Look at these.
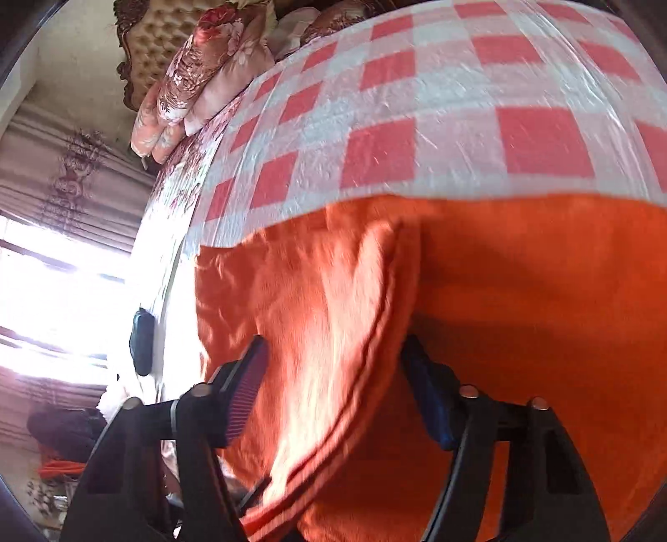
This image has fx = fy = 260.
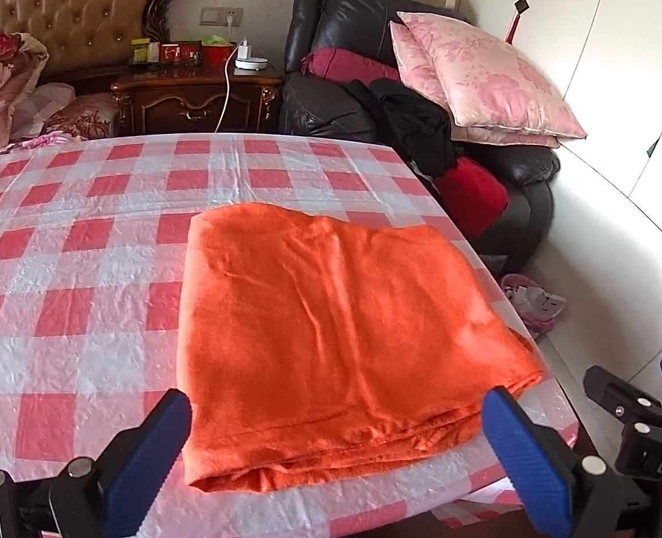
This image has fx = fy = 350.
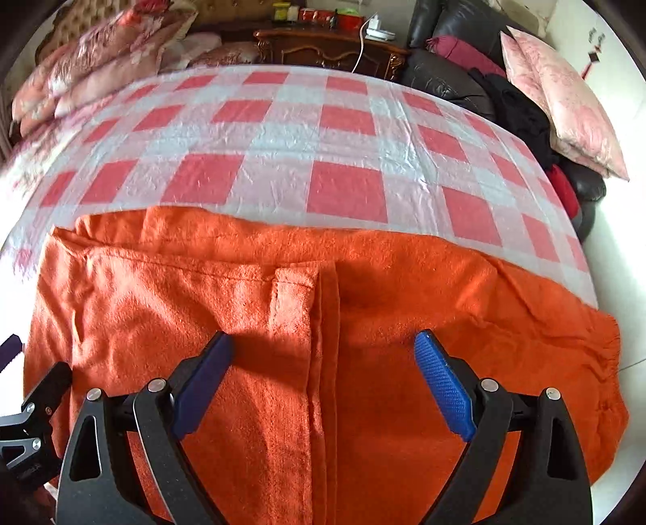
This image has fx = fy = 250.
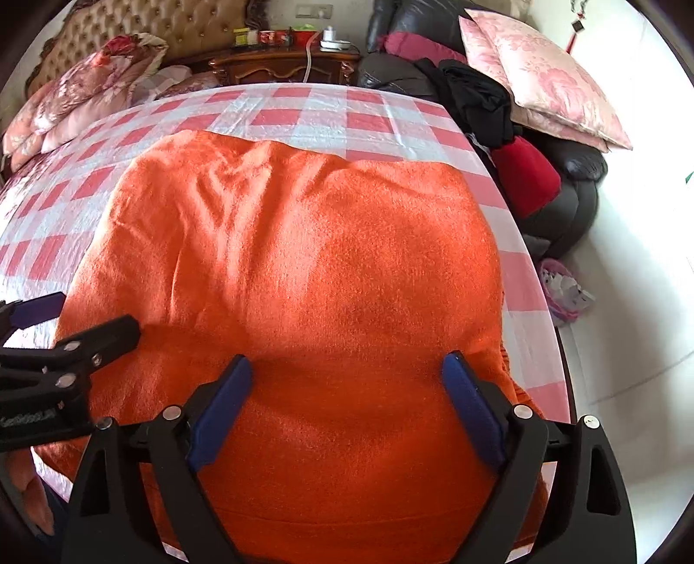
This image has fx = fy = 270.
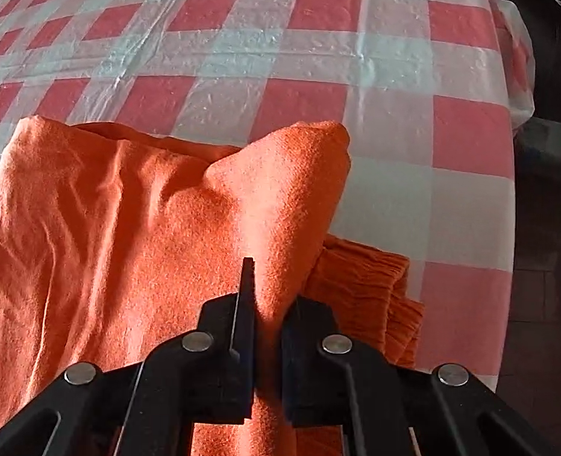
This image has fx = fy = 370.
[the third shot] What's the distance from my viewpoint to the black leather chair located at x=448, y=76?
About 46.1 cm.

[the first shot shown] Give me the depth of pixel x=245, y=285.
About 18.1 cm.

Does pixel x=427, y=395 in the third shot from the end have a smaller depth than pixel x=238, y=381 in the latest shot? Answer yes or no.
No.

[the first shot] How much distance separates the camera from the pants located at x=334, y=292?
About 13.2 cm.

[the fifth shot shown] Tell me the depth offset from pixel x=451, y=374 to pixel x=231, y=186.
About 8.7 cm.

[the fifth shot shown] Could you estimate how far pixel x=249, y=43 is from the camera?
About 26.1 cm.

